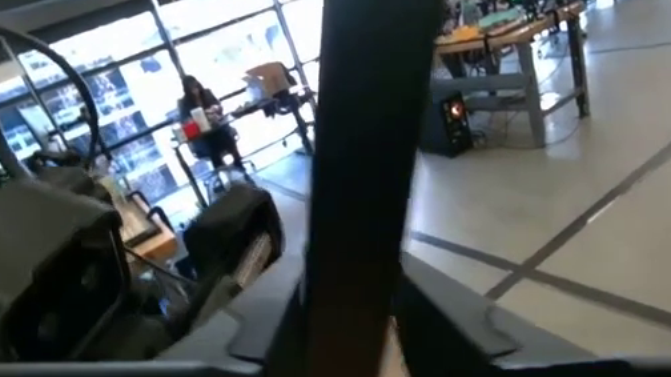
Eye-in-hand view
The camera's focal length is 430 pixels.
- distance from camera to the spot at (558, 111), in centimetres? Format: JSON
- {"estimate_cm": 363.4}
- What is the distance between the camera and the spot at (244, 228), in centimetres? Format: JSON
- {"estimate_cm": 19.3}
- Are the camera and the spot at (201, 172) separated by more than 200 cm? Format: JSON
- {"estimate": true}
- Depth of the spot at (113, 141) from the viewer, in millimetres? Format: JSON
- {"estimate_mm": 4432}
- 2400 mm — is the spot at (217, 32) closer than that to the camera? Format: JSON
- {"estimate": false}
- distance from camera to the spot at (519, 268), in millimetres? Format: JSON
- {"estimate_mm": 2151}
